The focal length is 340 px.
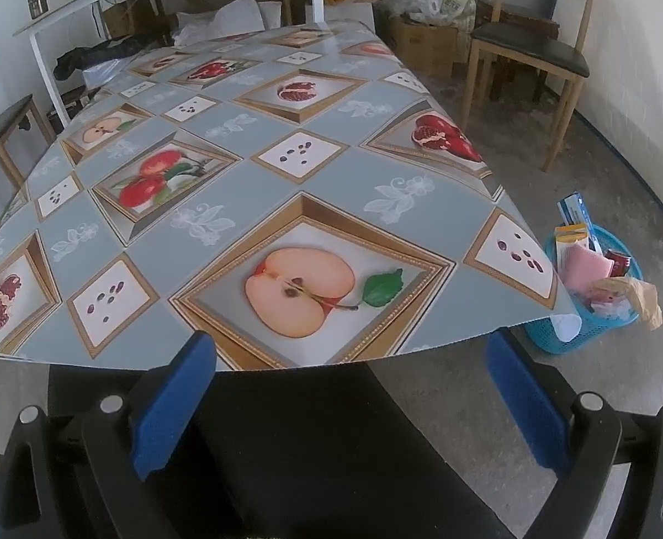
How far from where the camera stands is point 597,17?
880 mm

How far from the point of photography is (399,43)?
4.489 ft

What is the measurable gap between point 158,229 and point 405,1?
5.913 ft

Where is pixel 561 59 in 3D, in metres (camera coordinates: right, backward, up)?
(0.697, -0.709, 0.628)

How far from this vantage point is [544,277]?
0.20 metres

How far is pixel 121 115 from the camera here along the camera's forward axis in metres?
0.41

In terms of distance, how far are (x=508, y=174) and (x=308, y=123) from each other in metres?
0.91

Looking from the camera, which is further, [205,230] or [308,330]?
[205,230]

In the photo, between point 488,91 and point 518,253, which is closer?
point 518,253

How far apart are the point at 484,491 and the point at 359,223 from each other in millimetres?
584

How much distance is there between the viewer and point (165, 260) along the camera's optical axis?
0.759 feet

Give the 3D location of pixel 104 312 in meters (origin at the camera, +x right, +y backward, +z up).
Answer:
(-0.164, -0.205, -0.035)

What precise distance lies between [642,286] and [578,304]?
0.419 ft

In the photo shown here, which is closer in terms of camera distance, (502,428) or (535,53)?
(502,428)

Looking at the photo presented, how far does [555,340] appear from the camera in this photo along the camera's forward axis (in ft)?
1.91

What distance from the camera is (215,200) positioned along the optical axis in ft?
0.88

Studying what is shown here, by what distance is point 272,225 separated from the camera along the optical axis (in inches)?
9.68

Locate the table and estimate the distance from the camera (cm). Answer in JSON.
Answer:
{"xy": [218, 197], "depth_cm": 27.0}
